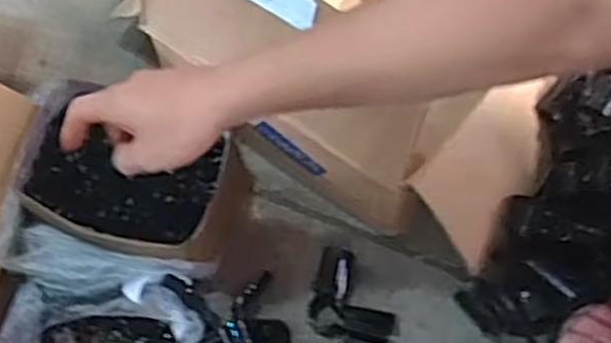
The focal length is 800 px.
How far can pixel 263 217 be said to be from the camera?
0.836 meters

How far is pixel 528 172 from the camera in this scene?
2.543 feet

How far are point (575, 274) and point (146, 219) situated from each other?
0.411 m

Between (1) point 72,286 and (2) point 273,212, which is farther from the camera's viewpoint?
(2) point 273,212

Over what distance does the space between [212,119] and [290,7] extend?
164 mm

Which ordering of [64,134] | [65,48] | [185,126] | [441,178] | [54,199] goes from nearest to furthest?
[185,126], [64,134], [441,178], [54,199], [65,48]

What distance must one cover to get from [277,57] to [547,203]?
0.376 metres

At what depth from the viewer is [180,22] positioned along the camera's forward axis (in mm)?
736

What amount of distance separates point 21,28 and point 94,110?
0.423 metres

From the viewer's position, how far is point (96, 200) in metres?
0.798

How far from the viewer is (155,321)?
77.6 cm

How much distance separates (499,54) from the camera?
1.509 feet

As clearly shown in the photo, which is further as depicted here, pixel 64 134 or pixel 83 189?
pixel 83 189

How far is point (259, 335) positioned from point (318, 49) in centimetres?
35.6

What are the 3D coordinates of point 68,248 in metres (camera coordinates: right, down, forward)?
(-0.229, 0.074, 0.767)

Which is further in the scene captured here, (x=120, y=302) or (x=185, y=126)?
(x=120, y=302)

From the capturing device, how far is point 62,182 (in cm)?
79.4

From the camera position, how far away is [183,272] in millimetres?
756

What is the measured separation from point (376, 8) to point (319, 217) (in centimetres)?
39.0

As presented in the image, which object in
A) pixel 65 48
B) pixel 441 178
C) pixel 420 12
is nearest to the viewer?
pixel 420 12

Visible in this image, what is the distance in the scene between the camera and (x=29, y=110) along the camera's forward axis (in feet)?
2.665

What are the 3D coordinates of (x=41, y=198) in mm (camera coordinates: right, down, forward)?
(-261, 27, 780)

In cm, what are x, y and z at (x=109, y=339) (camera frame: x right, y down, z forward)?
(-19.4, 16.6, 78.9)
